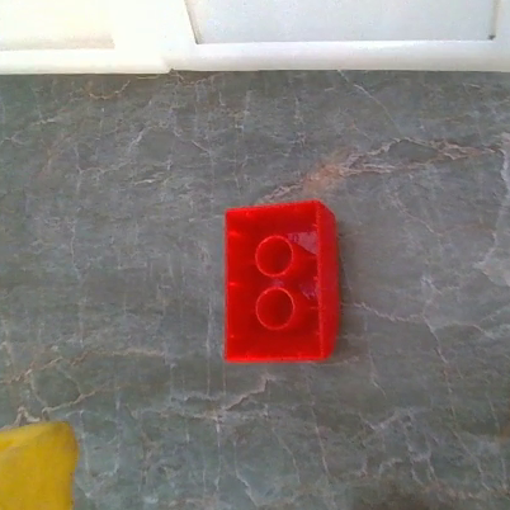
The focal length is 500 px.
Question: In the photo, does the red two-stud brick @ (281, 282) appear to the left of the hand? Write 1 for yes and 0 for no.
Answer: 1

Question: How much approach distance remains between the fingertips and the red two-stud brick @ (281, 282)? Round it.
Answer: 7 centimeters.

